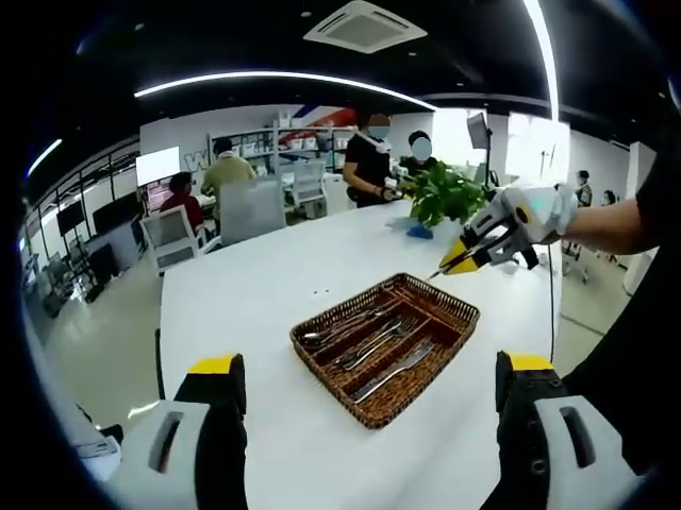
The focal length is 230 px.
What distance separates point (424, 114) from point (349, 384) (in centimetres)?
639.5

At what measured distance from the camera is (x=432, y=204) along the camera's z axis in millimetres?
818

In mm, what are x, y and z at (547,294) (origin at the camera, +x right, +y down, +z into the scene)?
(635, 118, 558)

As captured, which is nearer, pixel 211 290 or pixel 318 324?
pixel 318 324

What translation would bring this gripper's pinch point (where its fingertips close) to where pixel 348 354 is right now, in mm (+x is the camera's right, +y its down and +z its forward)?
(-22, 139, 298)

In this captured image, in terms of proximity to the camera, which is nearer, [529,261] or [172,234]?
[529,261]

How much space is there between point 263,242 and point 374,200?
863 mm

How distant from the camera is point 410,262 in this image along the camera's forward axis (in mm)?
775

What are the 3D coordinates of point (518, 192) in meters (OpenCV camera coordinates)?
(0.177, -0.076, 0.197)

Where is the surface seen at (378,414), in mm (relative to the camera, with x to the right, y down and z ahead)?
(28, 255, 304)

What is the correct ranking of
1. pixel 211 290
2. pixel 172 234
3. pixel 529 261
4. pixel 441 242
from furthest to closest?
pixel 172 234
pixel 441 242
pixel 211 290
pixel 529 261

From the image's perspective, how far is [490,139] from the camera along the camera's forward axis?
161.3 cm

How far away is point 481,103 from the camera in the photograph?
12.069 feet

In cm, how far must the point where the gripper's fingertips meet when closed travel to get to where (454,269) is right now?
21.8

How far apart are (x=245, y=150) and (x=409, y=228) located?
457.7 cm

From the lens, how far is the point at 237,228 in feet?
4.21

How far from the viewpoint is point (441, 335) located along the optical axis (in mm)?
447

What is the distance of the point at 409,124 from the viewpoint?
17.503ft

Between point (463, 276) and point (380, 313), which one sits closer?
point (380, 313)

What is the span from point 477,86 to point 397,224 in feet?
14.13

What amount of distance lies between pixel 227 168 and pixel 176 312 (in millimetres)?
1730

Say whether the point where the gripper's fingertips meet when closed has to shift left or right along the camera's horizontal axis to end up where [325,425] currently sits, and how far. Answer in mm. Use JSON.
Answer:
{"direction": "left", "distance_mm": 56}

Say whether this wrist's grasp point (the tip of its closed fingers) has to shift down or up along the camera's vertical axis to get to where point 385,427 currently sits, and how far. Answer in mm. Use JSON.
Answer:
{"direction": "down", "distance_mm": 219}

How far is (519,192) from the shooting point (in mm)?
196

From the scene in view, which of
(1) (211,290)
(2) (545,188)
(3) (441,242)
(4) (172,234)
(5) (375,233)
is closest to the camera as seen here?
(2) (545,188)

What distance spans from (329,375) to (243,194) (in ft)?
4.32

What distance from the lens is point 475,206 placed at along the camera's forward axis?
2.357 ft
